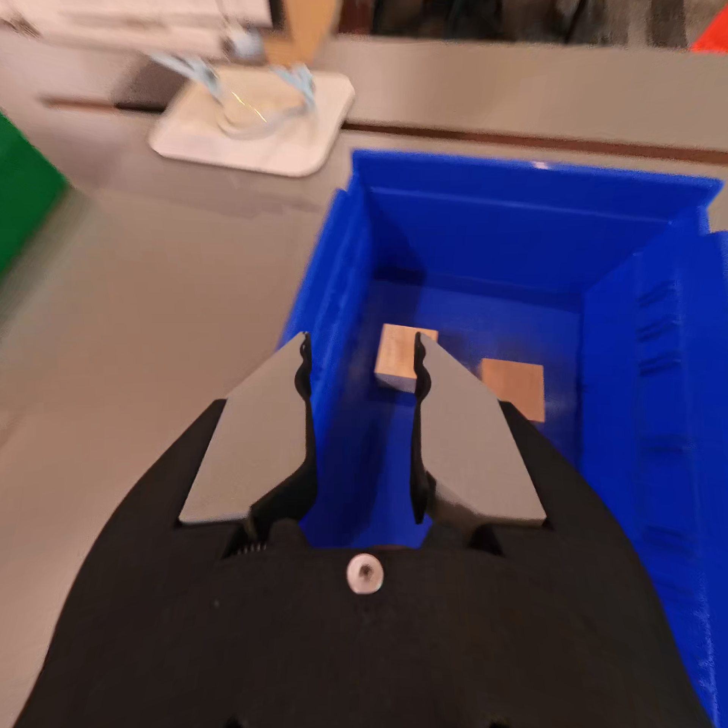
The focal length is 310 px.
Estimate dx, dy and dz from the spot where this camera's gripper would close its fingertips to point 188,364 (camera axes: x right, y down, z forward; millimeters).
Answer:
(-160, 15, 126)

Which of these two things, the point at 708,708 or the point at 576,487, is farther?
the point at 708,708

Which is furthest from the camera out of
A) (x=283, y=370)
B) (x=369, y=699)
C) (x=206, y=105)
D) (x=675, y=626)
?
(x=206, y=105)

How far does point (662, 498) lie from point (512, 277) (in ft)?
0.593

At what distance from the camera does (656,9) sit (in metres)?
1.555

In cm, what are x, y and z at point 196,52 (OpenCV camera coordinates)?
(-12.4, -23.1, 22.7)

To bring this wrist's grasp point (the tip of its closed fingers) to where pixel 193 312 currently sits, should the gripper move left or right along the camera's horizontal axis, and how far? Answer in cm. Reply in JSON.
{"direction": "left", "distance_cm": 16.5}

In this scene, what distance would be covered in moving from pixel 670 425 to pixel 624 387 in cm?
4.0

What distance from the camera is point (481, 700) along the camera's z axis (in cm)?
3.8

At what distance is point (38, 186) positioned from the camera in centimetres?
34.4

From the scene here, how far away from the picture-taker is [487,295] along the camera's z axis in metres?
0.269

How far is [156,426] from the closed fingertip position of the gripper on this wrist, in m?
0.219

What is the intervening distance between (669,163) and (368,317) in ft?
1.097

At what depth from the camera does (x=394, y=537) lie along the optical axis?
0.704ft

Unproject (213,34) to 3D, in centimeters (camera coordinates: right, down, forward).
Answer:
(-10.6, -23.2, 21.6)

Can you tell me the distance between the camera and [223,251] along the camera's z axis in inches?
12.51

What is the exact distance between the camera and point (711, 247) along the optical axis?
0.161m

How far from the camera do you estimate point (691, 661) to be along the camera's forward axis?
12.8 centimetres

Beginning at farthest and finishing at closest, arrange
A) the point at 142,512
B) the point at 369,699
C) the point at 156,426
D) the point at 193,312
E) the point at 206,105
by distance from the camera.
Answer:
1. the point at 206,105
2. the point at 193,312
3. the point at 156,426
4. the point at 142,512
5. the point at 369,699

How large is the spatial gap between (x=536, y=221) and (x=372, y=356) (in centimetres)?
15.4

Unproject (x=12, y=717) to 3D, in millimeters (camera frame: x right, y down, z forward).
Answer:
(-232, 233, 202)

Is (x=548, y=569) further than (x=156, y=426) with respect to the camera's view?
No

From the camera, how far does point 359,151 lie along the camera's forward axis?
0.661 feet

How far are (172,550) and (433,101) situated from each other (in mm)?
475

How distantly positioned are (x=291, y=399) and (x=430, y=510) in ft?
0.160

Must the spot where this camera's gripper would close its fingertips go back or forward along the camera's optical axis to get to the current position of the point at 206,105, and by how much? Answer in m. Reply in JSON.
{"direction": "forward", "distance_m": 0.241}
